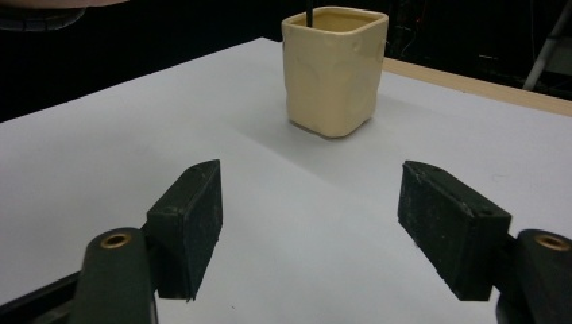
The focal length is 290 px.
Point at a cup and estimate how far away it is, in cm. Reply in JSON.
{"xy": [335, 50], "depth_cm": 24.1}
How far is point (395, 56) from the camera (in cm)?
186.1
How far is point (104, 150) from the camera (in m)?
0.32
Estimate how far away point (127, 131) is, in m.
0.34
